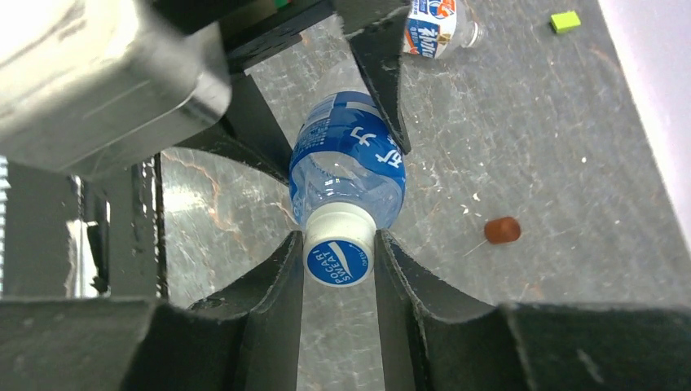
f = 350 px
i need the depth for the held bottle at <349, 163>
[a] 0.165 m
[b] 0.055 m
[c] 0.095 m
a
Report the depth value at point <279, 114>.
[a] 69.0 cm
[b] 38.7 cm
b
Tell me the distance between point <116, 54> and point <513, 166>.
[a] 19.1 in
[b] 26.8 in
a
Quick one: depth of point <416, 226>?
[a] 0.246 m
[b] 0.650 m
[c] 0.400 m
c
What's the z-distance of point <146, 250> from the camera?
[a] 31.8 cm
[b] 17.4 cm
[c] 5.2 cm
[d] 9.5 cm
a
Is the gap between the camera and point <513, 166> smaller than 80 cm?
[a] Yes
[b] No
a
